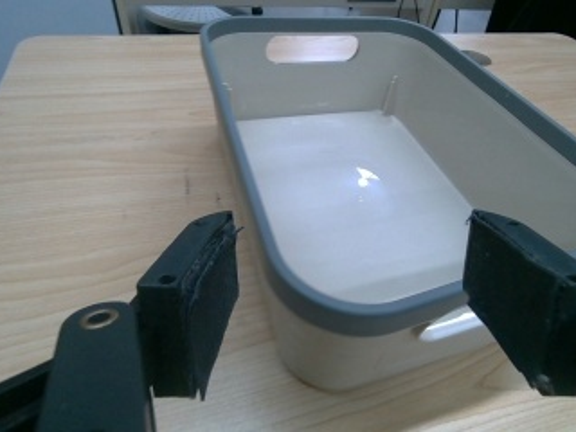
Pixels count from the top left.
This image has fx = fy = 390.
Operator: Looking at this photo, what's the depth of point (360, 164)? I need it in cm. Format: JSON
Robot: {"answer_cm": 32.6}
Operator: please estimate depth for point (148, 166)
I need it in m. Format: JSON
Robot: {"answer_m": 0.309}
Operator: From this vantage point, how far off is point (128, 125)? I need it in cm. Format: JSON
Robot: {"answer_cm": 34.6}
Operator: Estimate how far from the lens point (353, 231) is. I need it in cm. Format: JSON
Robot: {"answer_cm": 27.2}
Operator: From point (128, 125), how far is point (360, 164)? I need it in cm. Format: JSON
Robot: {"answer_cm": 20.3}
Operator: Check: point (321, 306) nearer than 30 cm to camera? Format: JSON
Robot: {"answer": true}
